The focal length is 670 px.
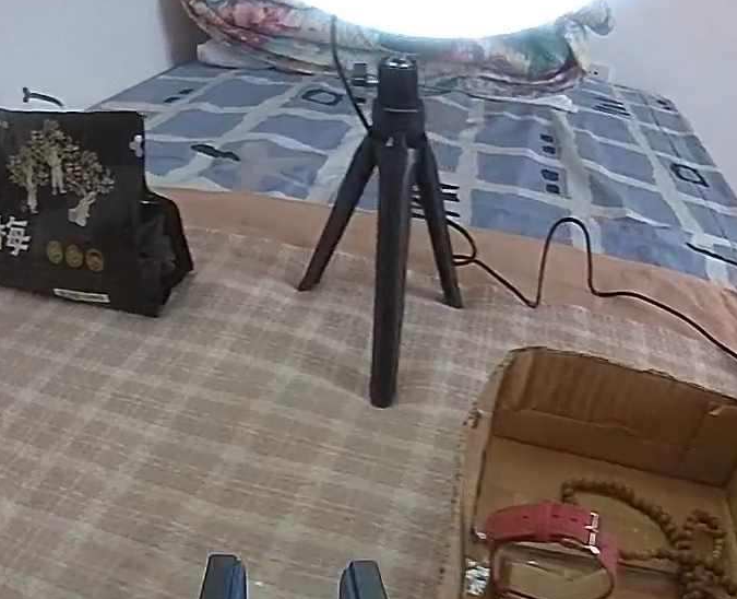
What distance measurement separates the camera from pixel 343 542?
308 millimetres

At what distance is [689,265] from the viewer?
0.66m

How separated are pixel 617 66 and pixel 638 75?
56mm

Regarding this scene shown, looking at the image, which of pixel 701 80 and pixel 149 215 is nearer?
pixel 149 215

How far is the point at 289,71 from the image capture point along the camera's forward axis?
1176mm

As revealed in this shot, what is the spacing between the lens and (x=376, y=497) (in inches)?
13.20

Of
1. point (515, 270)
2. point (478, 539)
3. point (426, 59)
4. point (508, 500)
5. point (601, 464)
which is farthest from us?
point (426, 59)

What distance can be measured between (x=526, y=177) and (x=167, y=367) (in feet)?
1.85

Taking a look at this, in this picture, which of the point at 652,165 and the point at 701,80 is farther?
the point at 701,80

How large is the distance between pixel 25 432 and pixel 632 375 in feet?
1.13

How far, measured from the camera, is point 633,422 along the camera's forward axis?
1.165ft

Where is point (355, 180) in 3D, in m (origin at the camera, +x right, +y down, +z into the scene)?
(-0.008, -0.078, 0.438)

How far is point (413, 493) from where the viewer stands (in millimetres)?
340

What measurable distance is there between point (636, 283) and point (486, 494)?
0.31 m

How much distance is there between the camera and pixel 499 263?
1.866ft

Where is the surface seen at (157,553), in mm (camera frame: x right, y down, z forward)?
(-99, 119, 291)

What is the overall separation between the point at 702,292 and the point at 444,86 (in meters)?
0.70

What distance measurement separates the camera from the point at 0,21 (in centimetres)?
74.8

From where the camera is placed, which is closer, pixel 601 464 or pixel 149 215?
pixel 601 464

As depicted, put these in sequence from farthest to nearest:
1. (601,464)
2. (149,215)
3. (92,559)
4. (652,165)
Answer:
(652,165)
(149,215)
(601,464)
(92,559)

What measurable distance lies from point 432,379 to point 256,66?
926mm

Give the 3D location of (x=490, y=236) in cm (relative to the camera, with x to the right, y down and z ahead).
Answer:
(11.2, -5.9, 61.0)

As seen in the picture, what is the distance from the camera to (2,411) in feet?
1.18
